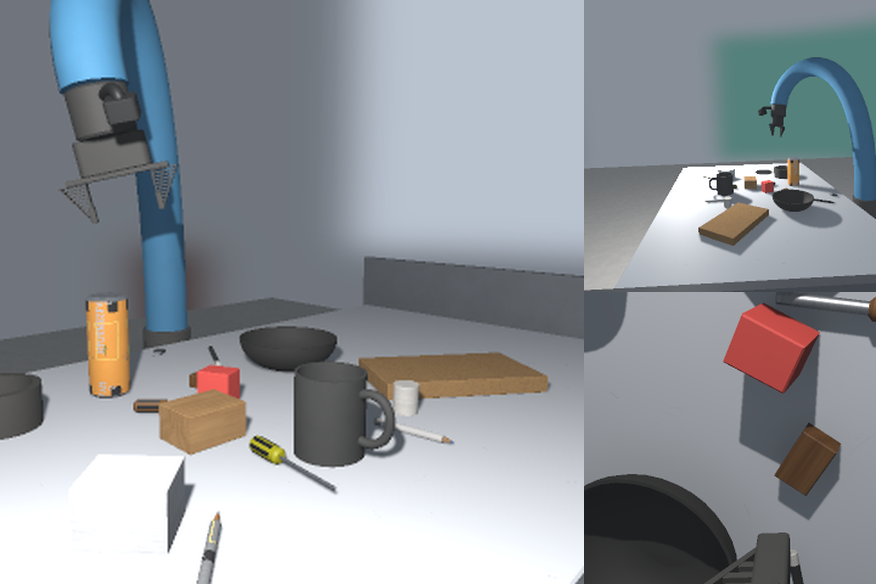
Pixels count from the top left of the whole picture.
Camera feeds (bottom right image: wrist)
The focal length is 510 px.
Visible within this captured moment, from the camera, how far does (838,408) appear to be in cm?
35.6

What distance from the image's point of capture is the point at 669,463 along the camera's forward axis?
0.42 meters

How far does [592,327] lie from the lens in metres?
0.40

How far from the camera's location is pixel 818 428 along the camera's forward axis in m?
0.37
